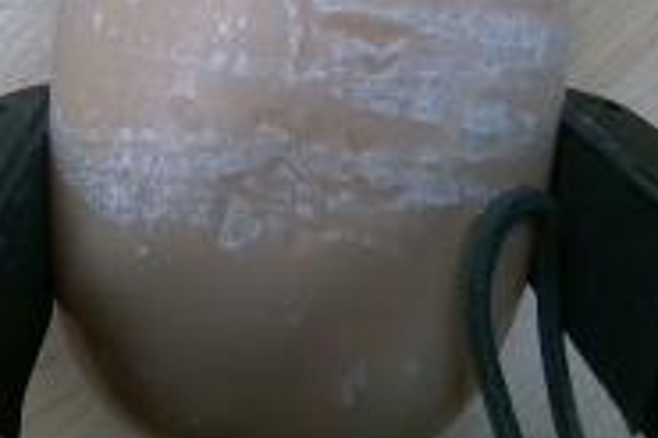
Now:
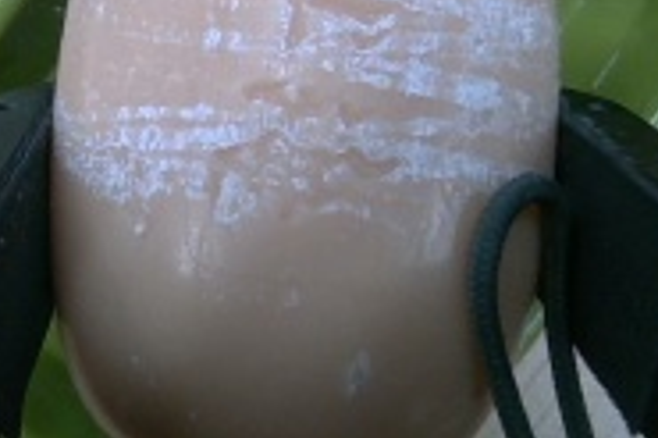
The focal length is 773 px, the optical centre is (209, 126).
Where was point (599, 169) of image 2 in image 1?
on the gripper
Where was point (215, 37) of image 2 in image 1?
moved
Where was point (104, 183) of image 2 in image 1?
moved
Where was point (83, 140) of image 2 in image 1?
moved
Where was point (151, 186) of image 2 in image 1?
moved
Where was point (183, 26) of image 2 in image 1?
moved
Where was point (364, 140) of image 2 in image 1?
moved
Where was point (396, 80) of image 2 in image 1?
moved
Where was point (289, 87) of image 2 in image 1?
moved
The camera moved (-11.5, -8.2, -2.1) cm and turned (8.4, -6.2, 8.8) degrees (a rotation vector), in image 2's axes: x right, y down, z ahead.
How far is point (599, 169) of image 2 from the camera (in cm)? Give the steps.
In image 1: it moves with the camera, so can't triangulate
Depth by eye ≈ 8.0 cm
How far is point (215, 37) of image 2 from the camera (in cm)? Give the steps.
In image 1: it moved, so can't triangulate
Depth by eye ≈ 7.5 cm
